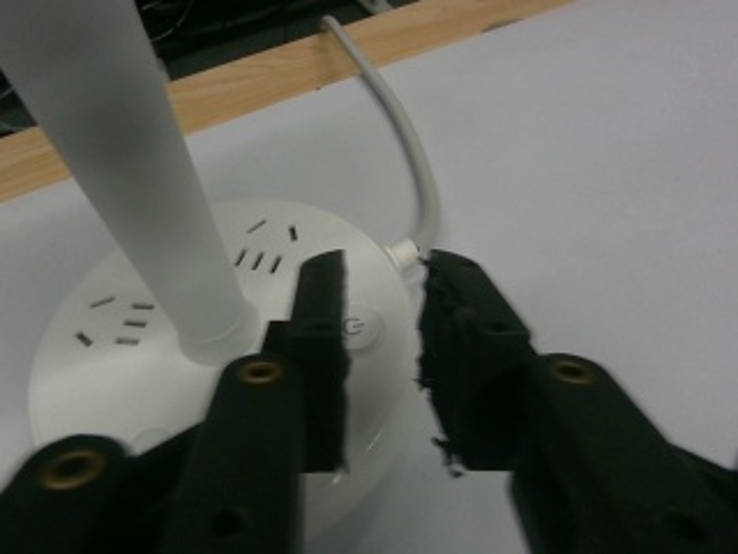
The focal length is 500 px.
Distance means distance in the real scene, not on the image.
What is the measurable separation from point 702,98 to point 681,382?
6.57 inches

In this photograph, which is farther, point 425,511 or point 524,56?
point 524,56

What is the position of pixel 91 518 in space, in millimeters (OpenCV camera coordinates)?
(-29, 25, 51)

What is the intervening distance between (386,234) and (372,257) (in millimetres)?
48

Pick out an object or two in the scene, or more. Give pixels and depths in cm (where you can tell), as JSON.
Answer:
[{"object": "small power button", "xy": [363, 331], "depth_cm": 14.7}, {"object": "white stem", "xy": [114, 151], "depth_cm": 8.7}, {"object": "white cord", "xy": [404, 139]}]

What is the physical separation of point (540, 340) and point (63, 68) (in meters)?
0.157

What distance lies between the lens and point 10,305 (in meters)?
0.195

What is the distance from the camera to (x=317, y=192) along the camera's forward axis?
229 millimetres

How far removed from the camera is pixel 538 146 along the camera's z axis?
0.240 m

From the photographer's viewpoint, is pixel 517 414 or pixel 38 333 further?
pixel 38 333

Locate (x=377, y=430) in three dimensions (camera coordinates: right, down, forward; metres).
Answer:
(0.002, 0.040, 0.131)

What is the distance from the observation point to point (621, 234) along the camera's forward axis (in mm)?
205

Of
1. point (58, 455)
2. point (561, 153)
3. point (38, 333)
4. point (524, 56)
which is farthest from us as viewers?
point (524, 56)

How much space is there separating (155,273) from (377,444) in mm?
70

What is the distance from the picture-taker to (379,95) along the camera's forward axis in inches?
10.62

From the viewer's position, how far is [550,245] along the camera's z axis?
0.203 metres

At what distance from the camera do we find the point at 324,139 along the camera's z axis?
252mm

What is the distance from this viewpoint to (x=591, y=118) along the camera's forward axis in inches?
9.88
